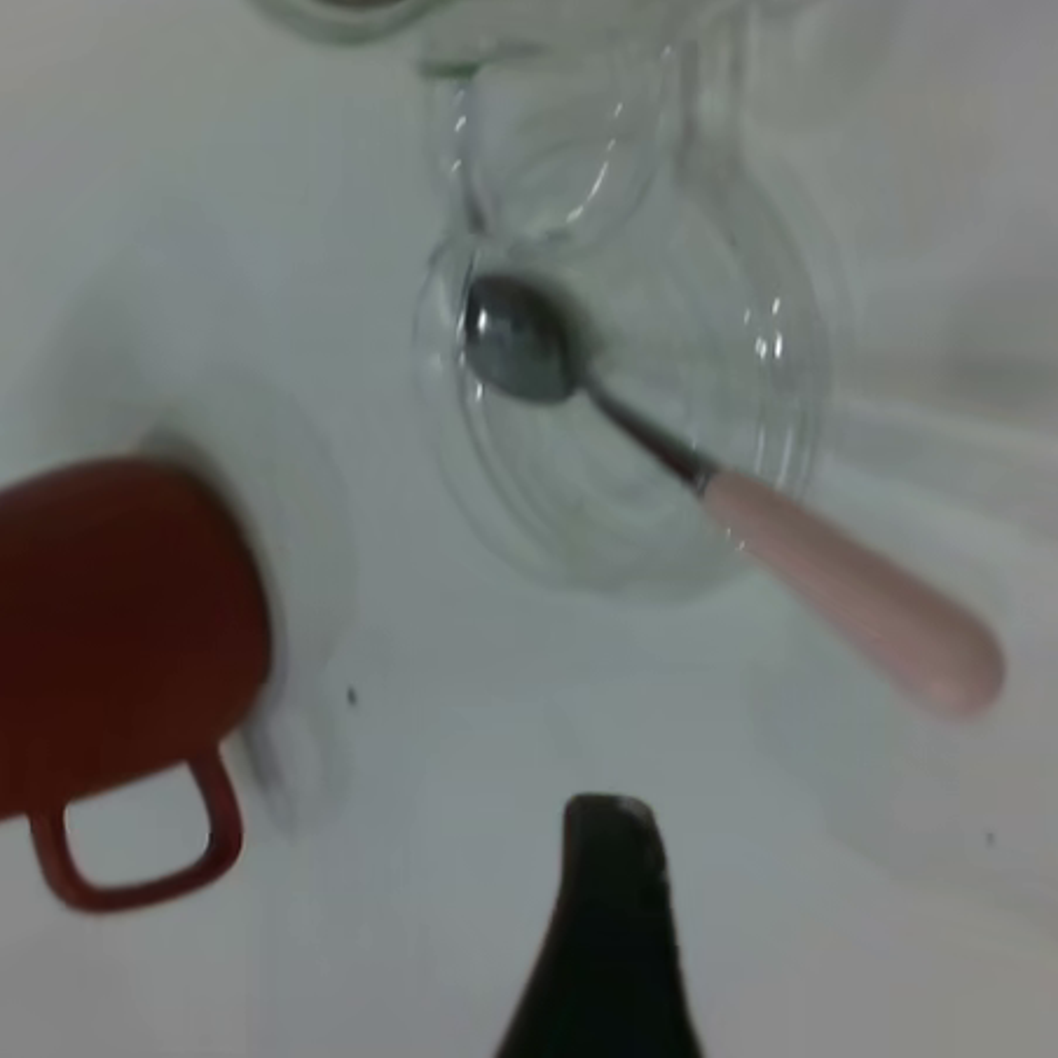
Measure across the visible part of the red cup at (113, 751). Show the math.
Actual size ≈ 12.1 cm
Edges: (14, 485), (168, 897)
Size in pixels = √((168 − 14)² + (897 − 485)²) = 440 px
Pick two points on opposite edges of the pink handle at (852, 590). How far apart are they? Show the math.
Actual size ≈ 1.1 cm
Edges: (830, 622), (877, 555)
Size in pixels = √((877 − 830)² + (622 − 555)²) = 82 px
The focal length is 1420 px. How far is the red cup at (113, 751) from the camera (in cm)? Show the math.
Distance = focal length × actual size / size in pixels = 1420 × 12.1 / 440 = 39.0 cm
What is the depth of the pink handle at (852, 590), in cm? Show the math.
Distance = focal length × actual size / size in pixels = 1420 × 1.1 / 82 = 19.0 cm
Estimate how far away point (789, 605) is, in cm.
25.6
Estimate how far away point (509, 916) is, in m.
0.348
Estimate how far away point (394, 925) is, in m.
0.392
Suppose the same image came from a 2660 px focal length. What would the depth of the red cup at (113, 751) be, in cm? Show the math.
Distance = focal length × actual size / size in pixels = 2660 × 12.1 / 440 = 73.2 cm
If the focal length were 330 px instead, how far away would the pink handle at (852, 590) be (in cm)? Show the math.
Distance = focal length × actual size / size in pixels = 330 × 1.1 / 82 = 4.4 cm
